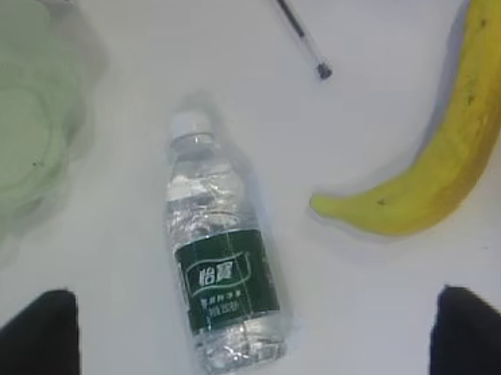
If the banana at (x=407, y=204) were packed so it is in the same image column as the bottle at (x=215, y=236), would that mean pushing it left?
Yes.
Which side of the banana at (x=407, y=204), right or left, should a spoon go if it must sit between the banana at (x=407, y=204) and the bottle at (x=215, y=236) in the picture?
Left.
